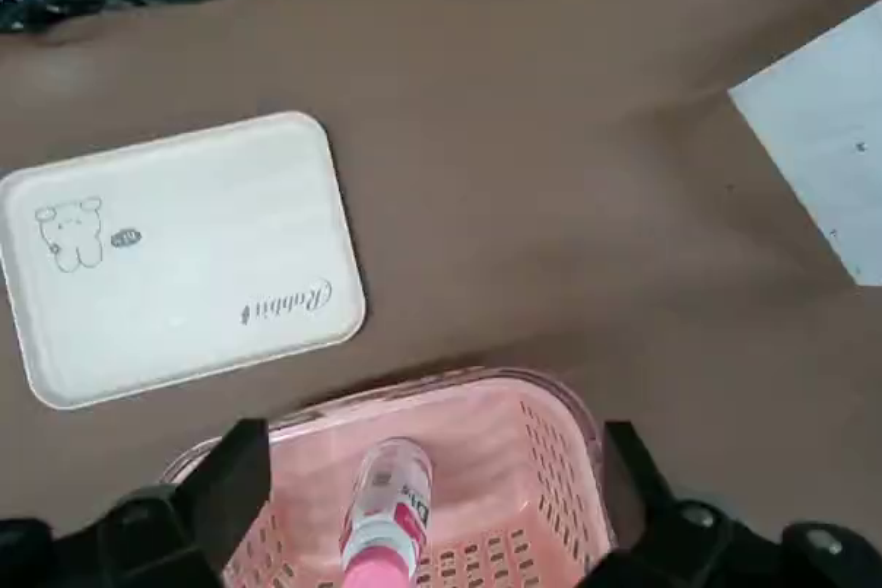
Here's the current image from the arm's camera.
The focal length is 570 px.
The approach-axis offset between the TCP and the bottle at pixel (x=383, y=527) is 188 millimeters.
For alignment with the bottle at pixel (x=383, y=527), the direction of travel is left.
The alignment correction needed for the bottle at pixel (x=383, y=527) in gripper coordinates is 51 millimeters left and 156 millimeters down.
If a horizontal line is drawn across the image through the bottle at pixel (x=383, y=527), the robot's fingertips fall above it.
